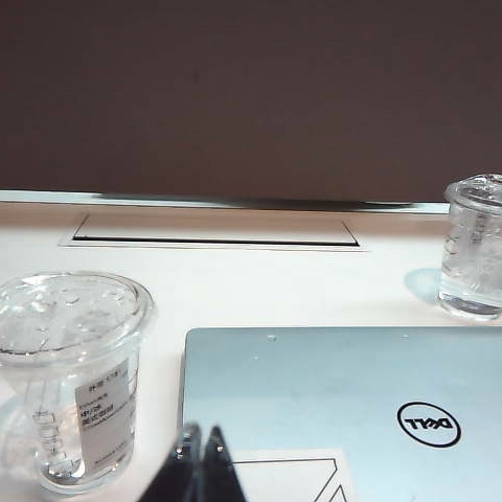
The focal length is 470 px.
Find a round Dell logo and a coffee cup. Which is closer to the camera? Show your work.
Round Dell logo: pixel (429, 425), depth ≈ 31.5 cm
Coffee cup: pixel (65, 378), depth ≈ 22.5 cm
Depths: 22.5 < 31.5
Answer: coffee cup
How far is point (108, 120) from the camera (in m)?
0.664
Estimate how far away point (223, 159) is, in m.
0.703
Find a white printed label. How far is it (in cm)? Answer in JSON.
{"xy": [107, 409], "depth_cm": 25.5}
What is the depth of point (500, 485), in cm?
27.5
